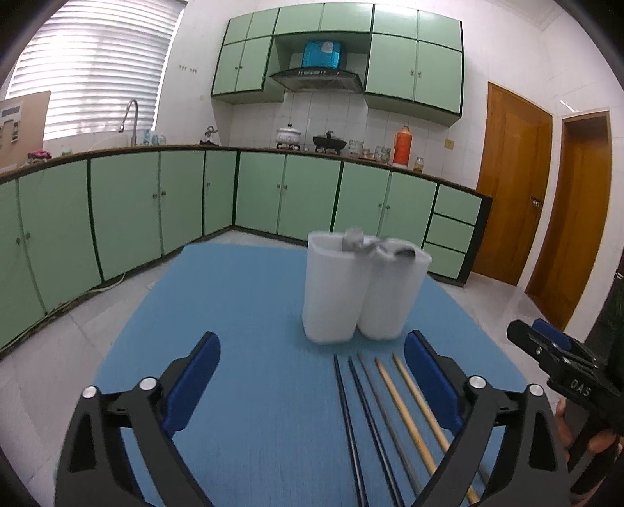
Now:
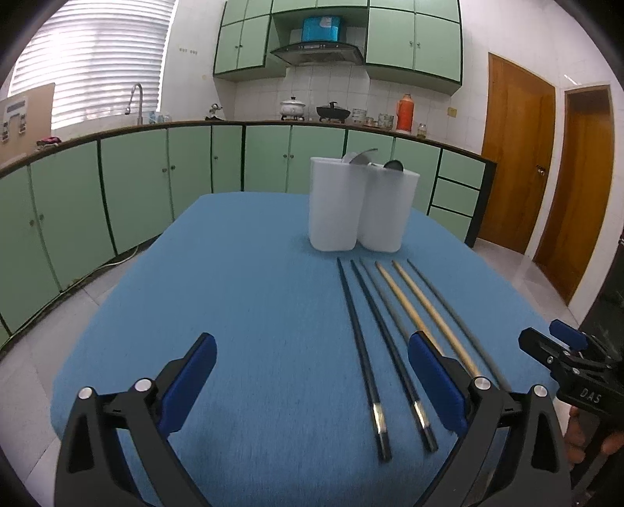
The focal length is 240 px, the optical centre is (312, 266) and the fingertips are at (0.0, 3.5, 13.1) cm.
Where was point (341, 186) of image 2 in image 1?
[344, 280]
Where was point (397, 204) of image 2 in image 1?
[406, 295]
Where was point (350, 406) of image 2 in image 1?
out of view
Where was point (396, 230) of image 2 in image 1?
[400, 319]
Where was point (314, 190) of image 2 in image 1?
[314, 282]
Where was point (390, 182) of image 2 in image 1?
[397, 271]
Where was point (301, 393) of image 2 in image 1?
out of view
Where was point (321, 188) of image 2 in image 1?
[322, 281]
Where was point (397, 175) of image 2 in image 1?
[406, 264]
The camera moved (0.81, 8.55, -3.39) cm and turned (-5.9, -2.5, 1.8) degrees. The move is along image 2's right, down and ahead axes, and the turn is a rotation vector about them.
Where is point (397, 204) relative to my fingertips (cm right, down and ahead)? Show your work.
Match in image 1: (406, 295)
Lens distortion: too large to triangulate
Depth ≈ 30.1 cm
Right of the camera ≈ 11.4 cm
Down from the camera ≈ -8.2 cm
From the fingertips = (right, down, depth) - fingertips = (11.4, -8.2, 30.1) - (0.0, 3.5, 13.1) = (11.4, -11.7, 17.0) cm
If I closed now, would that point be between the fingertips? no
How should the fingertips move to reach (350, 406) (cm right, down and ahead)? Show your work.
Match in image 1: out of view, so can't triangulate
Depth ≈ 14.0 cm
Right of the camera ≈ 2.5 cm
Down from the camera ≈ 9.4 cm
From the fingertips = (right, down, depth) - fingertips = (2.5, 9.4, 14.0) - (0.0, 3.5, 13.1) = (2.5, 5.9, 0.9) cm
If I closed now, would that point be between the fingertips? no
